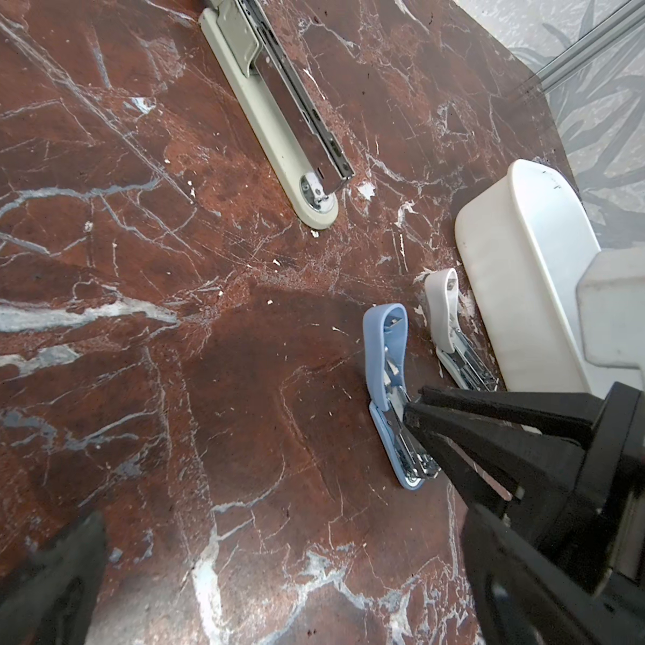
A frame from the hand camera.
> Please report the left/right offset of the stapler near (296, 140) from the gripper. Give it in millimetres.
right 12
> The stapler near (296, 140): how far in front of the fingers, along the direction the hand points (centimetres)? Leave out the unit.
19.5
